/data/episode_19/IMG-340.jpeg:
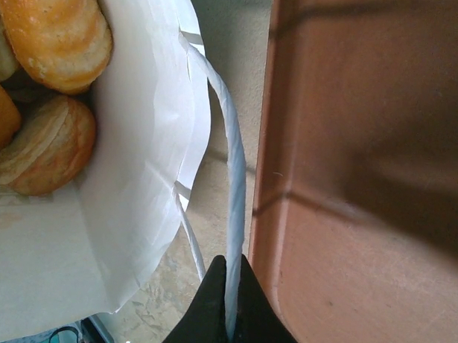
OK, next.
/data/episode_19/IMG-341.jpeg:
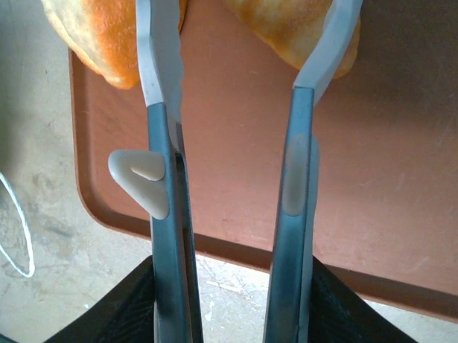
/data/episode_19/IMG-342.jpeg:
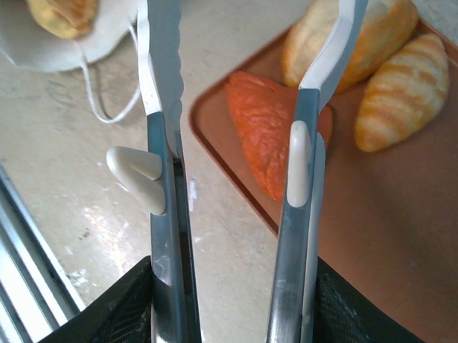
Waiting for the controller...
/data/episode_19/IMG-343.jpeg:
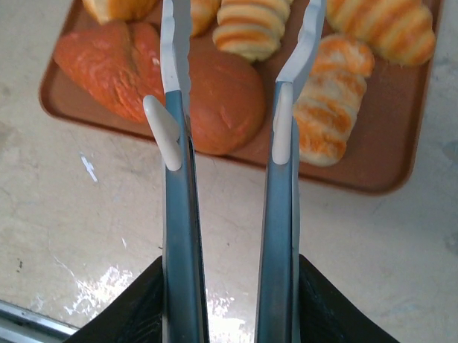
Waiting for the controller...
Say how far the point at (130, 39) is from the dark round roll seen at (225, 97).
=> roughly 4.7 in
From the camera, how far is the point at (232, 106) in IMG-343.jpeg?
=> It's about 9.6 in away.
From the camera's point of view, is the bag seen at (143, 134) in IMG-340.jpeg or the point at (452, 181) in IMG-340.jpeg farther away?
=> The bag seen at (143, 134) in IMG-340.jpeg sits farther back.
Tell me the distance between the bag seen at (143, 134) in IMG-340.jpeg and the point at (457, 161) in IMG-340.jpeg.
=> Best guess: 5.9 in.
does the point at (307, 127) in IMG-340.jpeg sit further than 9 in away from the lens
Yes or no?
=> No.
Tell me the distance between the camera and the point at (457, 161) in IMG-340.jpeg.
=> Maybe 3.2 in.
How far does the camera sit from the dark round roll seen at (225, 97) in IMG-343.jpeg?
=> Maybe 9.6 in.
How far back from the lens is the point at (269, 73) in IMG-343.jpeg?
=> Looks like 11.5 in.
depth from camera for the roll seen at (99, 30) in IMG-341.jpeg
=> Approximately 6.1 in.
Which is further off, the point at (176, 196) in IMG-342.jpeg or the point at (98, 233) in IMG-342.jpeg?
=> It would be the point at (98, 233) in IMG-342.jpeg.
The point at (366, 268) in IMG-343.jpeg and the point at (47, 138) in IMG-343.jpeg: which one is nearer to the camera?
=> That would be the point at (366, 268) in IMG-343.jpeg.
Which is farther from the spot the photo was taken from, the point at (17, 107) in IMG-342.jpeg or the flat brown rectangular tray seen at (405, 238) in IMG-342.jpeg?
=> The farther one is the point at (17, 107) in IMG-342.jpeg.
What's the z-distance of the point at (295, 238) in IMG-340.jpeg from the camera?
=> Around 5.0 in.
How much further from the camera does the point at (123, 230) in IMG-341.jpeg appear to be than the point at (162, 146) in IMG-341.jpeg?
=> Something like 5.3 in.
